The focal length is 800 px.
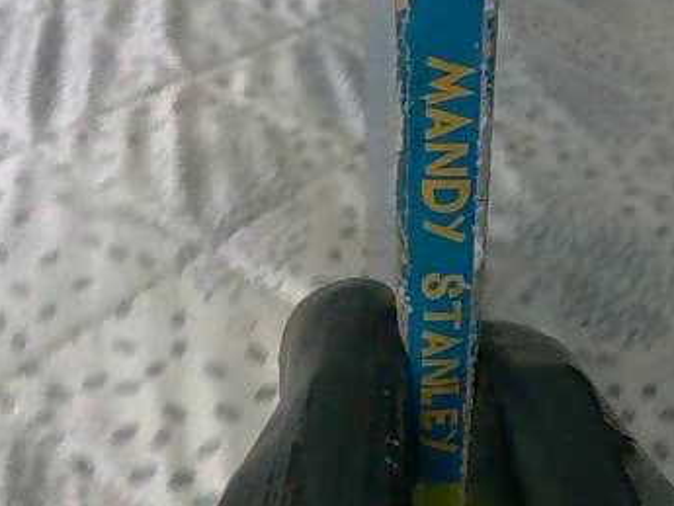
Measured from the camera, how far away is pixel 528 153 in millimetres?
412

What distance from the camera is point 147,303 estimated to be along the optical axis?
11.37 inches

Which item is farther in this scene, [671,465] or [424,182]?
[671,465]

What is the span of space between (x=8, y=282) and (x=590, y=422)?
259mm

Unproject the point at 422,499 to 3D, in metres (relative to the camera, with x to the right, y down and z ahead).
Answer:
(0.010, 0.027, 0.086)

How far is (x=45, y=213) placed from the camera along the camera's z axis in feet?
1.048

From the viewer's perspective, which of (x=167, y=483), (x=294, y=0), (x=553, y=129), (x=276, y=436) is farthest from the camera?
(x=294, y=0)

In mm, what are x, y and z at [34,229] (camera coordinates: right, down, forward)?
(-116, -9, 312)

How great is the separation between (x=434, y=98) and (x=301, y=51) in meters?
0.402

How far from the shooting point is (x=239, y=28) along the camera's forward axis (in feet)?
1.539

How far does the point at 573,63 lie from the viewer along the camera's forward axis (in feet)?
1.683

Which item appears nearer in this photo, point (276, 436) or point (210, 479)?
point (276, 436)

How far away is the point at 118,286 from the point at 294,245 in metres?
0.071

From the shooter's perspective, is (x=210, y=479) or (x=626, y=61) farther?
(x=626, y=61)

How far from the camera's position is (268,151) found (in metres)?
0.376

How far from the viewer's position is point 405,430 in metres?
0.073

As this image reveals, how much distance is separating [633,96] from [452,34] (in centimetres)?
46.3

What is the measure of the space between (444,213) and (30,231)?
267 mm

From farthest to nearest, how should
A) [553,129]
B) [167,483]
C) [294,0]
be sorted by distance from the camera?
[294,0] > [553,129] > [167,483]

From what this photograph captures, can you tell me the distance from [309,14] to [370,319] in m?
0.442

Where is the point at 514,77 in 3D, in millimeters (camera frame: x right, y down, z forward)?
(108, -106, 481)

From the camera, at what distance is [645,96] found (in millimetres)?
494

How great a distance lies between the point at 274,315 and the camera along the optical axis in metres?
0.292
